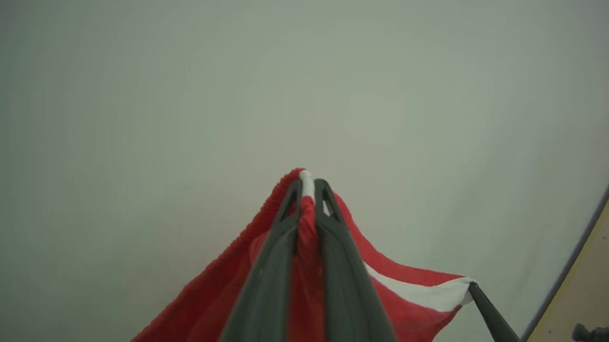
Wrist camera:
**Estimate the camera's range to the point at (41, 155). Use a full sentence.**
Looking through the camera, the point at (41, 155) is about 208 millimeters away.

